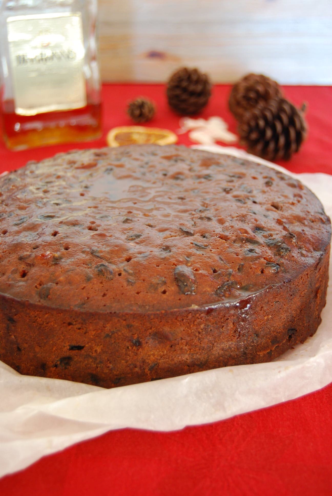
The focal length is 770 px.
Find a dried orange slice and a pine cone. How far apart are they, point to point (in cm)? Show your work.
Dried orange slice: pixel (140, 136), depth ≈ 68.8 cm
Pine cone: pixel (273, 130), depth ≈ 67.0 cm
Difference across the image ≈ 11.7 cm
Depth difference = 68.8 - 67.0 = 1.8 cm
Distance = sqrt(difference across the image^2 + depth difference^2) = sqrt(11.7^2 + 1.8^2) = 11.8 cm
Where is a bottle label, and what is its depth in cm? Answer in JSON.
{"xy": [47, 62], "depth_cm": 64.5}
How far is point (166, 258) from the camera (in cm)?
45.7
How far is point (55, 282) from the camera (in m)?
0.447
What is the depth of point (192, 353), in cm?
44.6
